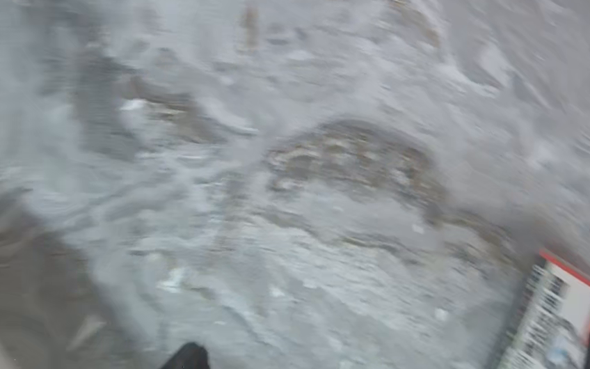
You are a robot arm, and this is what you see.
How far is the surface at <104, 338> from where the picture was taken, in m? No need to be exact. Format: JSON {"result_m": 0.30}
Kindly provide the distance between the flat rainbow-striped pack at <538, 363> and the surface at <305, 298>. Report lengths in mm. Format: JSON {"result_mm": 128}
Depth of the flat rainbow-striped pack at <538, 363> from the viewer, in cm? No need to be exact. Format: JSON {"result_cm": 23}
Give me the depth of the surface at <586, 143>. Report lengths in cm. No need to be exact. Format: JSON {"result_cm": 28}
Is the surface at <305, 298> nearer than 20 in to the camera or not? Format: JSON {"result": true}
